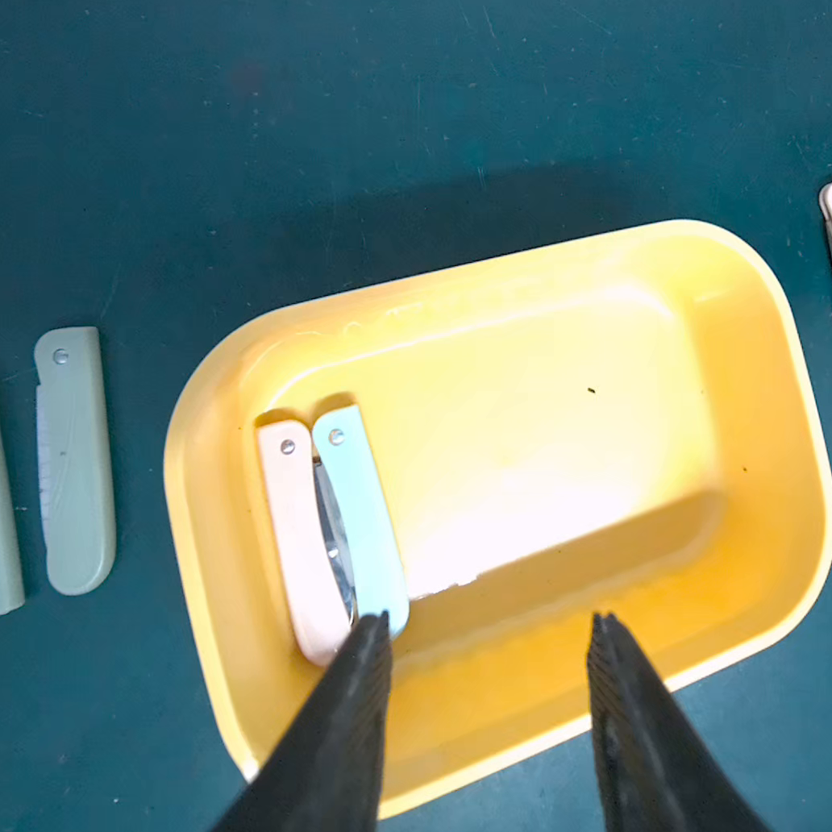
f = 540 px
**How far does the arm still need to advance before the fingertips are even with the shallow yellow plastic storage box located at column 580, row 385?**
Looks like 0.166 meters.

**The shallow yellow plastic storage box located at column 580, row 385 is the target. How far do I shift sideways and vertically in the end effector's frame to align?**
It's 0.041 meters right and 0.047 meters down.

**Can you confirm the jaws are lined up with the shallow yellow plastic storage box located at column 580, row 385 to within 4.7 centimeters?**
No.

